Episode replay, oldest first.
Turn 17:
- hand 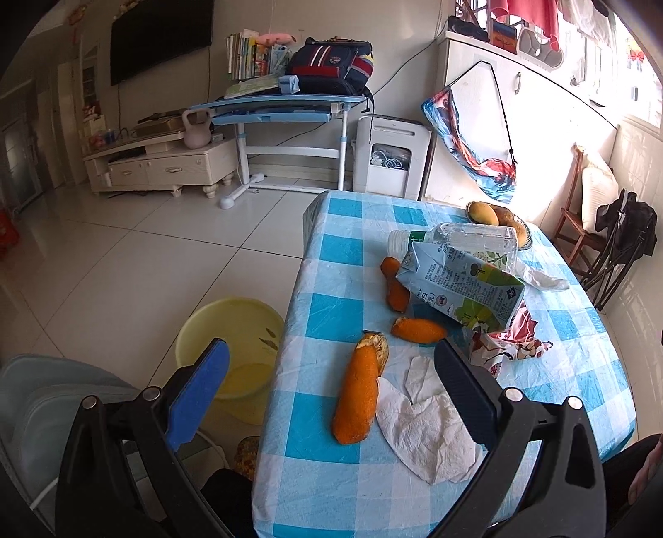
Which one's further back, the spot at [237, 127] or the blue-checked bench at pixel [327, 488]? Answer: The spot at [237, 127]
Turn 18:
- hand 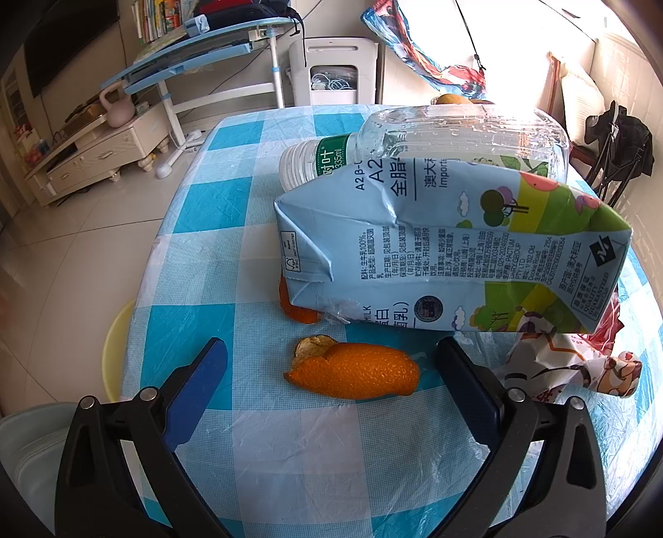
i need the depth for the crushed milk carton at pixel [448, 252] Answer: 74 millimeters
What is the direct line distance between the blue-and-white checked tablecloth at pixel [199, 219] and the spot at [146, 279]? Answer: 58 millimeters
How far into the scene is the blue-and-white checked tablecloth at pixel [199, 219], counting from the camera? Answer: 164 millimeters
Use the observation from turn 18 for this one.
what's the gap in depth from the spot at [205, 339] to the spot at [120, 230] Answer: 683 millimeters
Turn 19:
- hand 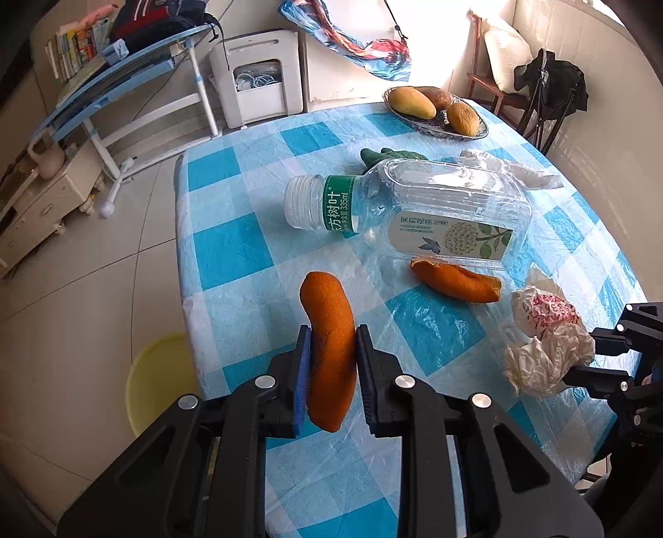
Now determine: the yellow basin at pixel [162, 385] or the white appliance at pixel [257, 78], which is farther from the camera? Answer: The white appliance
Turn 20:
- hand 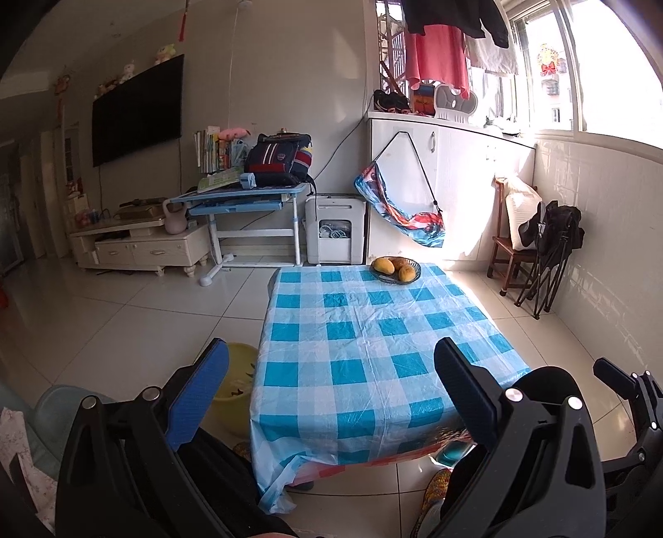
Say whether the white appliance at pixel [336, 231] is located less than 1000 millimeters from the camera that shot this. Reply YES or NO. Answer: NO
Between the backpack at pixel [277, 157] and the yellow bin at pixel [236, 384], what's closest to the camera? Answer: The yellow bin
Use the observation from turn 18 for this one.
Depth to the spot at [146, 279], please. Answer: 135 millimeters
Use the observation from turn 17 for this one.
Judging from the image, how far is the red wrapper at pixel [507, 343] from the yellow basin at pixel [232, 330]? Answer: 517 millimeters
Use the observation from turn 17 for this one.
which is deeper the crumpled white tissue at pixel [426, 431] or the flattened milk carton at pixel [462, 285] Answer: The flattened milk carton
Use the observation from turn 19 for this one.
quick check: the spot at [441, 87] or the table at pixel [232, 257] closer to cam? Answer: The table at pixel [232, 257]
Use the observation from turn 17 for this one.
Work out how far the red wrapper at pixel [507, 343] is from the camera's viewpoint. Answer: 175 millimeters
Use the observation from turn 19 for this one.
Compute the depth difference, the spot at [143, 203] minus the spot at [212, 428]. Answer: 769 millimeters
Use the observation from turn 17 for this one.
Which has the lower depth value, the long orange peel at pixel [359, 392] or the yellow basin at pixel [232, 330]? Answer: The long orange peel
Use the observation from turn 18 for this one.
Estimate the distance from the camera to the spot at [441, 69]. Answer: 728 millimeters
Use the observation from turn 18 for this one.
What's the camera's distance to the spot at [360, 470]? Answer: 81 millimeters
